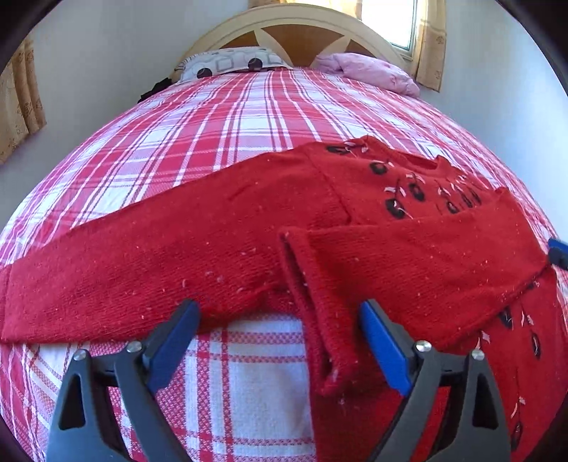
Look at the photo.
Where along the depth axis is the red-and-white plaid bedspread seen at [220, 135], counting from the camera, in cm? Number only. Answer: 27.0
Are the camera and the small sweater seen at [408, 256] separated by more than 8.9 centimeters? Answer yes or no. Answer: Yes
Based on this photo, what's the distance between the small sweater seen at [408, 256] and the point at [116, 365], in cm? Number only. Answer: 17.6
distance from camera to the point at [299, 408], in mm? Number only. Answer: 83
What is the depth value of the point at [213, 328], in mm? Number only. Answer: 112
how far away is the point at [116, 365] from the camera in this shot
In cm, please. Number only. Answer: 5.1
